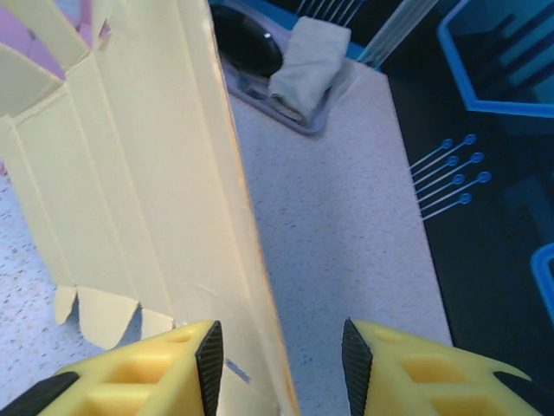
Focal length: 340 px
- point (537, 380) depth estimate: 41 centimetres
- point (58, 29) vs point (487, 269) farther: point (487, 269)
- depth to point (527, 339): 43 centimetres
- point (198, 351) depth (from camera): 7 centimetres
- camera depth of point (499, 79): 53 centimetres
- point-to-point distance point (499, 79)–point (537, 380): 43 centimetres
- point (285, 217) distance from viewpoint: 47 centimetres
